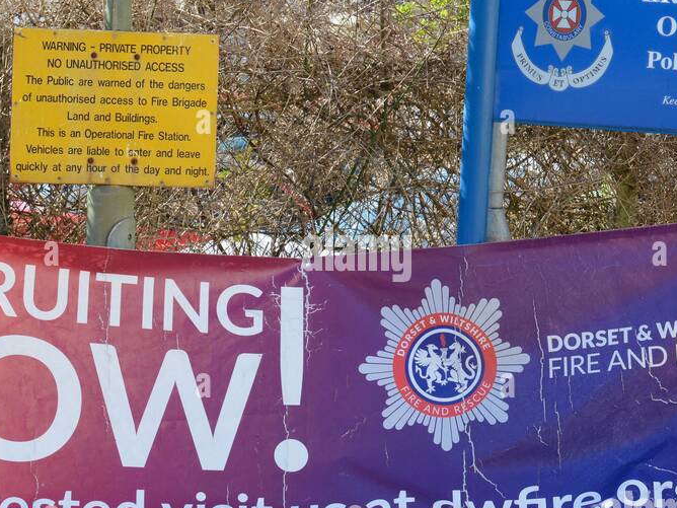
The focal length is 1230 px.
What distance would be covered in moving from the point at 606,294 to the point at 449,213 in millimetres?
1849

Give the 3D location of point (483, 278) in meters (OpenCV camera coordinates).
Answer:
(0.69, 0.12, 5.82)

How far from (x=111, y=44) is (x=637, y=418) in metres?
3.06

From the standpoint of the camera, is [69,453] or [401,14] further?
[401,14]

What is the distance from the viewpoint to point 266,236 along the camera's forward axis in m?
7.54

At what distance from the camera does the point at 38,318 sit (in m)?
5.69

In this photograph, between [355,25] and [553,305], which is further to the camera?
[355,25]

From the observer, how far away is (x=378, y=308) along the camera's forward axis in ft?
19.0

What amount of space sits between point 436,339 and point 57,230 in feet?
8.82

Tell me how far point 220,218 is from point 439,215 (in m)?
1.33

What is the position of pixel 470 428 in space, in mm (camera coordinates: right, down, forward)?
(620, 817, 5749)

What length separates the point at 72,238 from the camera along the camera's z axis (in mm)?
7365

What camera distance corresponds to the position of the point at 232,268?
19.0 feet

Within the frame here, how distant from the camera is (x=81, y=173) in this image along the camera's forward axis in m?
6.02

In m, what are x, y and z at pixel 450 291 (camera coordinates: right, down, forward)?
(0.53, 0.18, 5.81)

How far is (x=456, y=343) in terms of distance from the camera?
5.78m

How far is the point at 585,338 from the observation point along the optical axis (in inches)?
228

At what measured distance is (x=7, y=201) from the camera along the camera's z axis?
23.7ft

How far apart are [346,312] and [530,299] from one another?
87 cm

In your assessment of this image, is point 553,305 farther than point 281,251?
No

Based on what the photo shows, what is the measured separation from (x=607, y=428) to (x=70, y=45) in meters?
3.13
